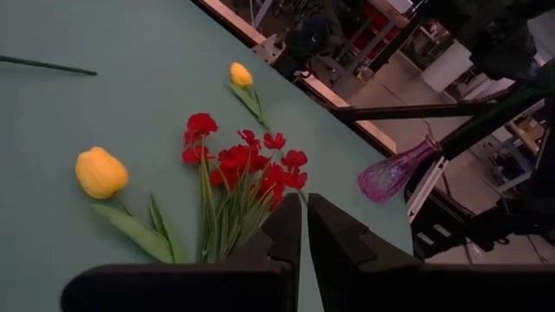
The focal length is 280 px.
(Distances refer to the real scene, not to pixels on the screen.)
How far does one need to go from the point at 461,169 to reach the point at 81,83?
4767mm

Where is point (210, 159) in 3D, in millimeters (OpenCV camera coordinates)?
(-82, 2, 334)

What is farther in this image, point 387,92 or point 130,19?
point 387,92

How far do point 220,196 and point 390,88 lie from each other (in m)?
4.79

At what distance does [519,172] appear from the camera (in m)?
4.47

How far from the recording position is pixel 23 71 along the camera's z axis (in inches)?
11.59

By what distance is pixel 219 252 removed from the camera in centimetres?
28.2

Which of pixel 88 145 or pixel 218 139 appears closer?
pixel 88 145

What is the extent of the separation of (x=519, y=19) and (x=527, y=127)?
5.81 meters

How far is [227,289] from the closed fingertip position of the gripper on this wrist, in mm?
76

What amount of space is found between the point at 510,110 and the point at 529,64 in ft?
0.51

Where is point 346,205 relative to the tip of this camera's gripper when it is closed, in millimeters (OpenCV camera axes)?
(101, 59, 357)

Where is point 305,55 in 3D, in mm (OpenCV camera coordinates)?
(51, -203, 548)

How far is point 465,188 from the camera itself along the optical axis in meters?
3.68

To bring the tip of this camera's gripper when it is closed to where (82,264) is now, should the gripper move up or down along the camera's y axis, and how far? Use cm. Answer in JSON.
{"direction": "down", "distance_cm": 6.6}

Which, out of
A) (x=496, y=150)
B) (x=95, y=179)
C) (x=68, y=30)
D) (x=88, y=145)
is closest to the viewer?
(x=95, y=179)

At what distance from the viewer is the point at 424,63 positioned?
16.100 feet

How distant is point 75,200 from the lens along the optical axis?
24.7 centimetres

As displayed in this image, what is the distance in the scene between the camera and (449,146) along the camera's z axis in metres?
0.56

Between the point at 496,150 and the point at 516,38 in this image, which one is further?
the point at 496,150

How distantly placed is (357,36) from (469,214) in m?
2.95

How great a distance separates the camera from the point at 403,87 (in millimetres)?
4943

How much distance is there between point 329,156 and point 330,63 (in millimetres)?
3098

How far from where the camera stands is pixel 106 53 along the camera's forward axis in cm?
37.5

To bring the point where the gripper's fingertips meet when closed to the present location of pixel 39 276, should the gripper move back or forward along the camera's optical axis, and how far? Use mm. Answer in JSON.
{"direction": "forward", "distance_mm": 95}

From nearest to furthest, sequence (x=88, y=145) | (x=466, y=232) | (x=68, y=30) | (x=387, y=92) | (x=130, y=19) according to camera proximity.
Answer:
(x=88, y=145) < (x=68, y=30) < (x=130, y=19) < (x=466, y=232) < (x=387, y=92)

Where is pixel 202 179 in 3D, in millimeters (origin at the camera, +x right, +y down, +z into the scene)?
(-87, 24, 320)
